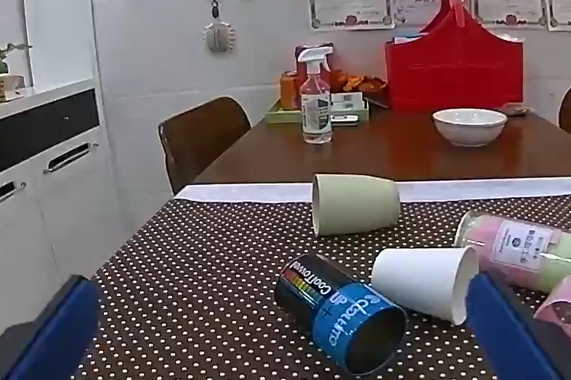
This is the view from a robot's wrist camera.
In an unaltered print of this photo, which half, right or left, should you tell a friend to check for the white strip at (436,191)?
Answer: Right
From the point of view of a person staring straight into this camera, is the white paper cup at (420,279) toward their right or left?
Answer: Left
